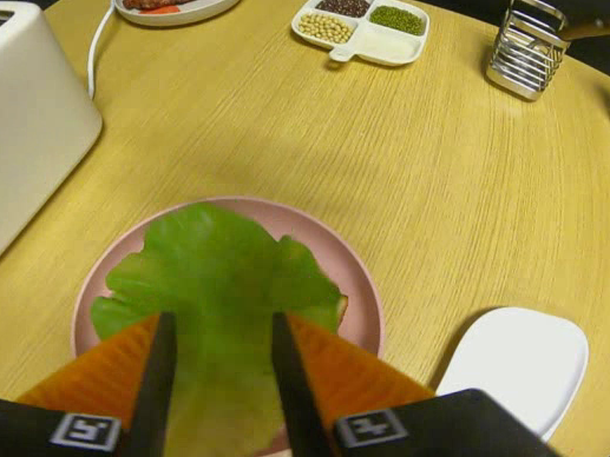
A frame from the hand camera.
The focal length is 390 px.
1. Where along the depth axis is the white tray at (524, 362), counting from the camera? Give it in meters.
0.243 metres.
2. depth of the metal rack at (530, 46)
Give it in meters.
0.343 metres.
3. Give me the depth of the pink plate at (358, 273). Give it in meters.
0.264 metres.
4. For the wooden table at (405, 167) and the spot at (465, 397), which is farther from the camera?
The wooden table at (405, 167).
